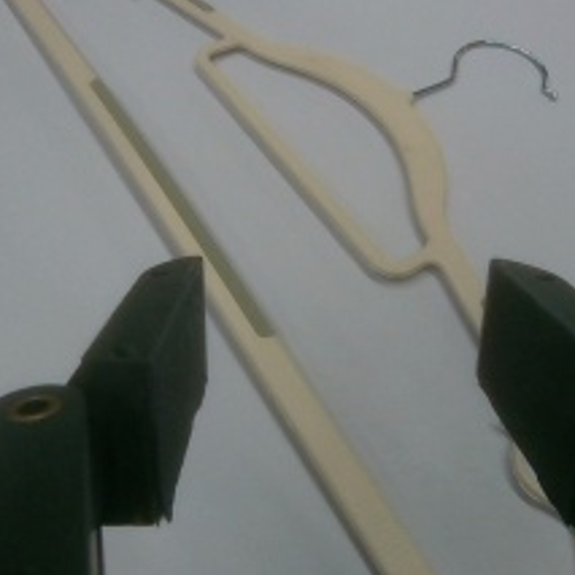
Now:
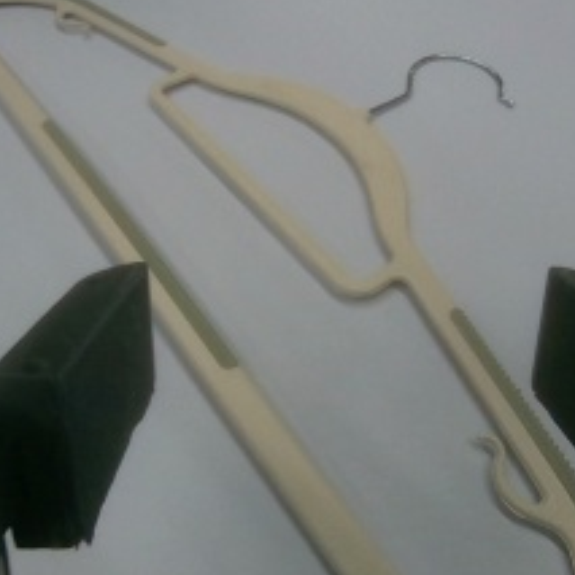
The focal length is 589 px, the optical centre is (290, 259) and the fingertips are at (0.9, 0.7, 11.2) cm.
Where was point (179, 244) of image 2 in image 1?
[221, 212]
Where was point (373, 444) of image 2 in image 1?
[400, 420]
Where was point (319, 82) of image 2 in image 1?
[365, 60]
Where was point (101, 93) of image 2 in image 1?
[148, 55]
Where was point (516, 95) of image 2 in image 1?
[559, 88]
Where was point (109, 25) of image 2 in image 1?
out of view
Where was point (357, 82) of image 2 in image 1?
[400, 62]
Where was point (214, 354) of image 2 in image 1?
[252, 323]
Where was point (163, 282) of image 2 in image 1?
[209, 257]
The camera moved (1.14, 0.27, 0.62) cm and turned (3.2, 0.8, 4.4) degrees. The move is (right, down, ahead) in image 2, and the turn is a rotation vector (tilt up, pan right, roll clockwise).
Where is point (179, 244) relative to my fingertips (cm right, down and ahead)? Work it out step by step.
Match in image 1: (221, 212)
Lens distortion: small
Corrected for the turn = (221, 212) rotated by (-3.2, -0.8, -4.4) degrees = (211, 251)
Shift in x = 211 − 179 = 32 px
Pixels from centre = 211 − 290 = -79 px
Depth = (focal length × move right − pixels from centre × move ahead) ÷ shift = (589 × 1.14 − (-79) × 0.62) ÷ 32 = (671.46 − (-48.98)) ÷ 32 = 720.44 ÷ 32 = 22.5 cm
Right of the camera = (x − centre x) × depth ÷ focal length = (179 − 290) × 22.5 ÷ 589 = -4.2 cm
Down from the camera = (y − centre y) × depth ÷ focal length = (244 − 259) × 22.5 ÷ 589 = -0.6 cm
From the fingertips = (right, down, depth) − fingertips = (-4.2, -0.6, 22.5) − (0.9, 0.7, 11.2) = (-5.1, -1.3, 11.3) cm
Between the fingers? no
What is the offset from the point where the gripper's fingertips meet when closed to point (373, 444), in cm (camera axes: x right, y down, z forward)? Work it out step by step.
Match in image 1: (400, 420)
Lens distortion: small
Corrected for the turn = (400, 420) rotated by (-3.2, -0.8, -4.4) degrees = (407, 447)
Shift in x = 407 − 373 = 34 px
Pixels from centre = 407 − 290 = 117 px
Depth = (focal length × move right − pixels from centre × move ahead) ÷ shift = (589 × 1.14 − 117 × 0.62) ÷ 34 = (671.46 − 72.54) ÷ 34 = 598.92 ÷ 34 = 17.6 cm
Right of the camera = (x − centre x) × depth ÷ focal length = (373 − 290) × 17.6 ÷ 589 = 2.5 cm
Down from the camera = (y − centre y) × depth ÷ focal length = (444 − 259) × 17.6 ÷ 589 = 5.5 cm
From the fingertips = (right, down, depth) − fingertips = (2.5, 5.5, 17.6) − (0.9, 0.7, 11.2) = (1.6, 4.8, 6.4) cm
Between the fingers? no
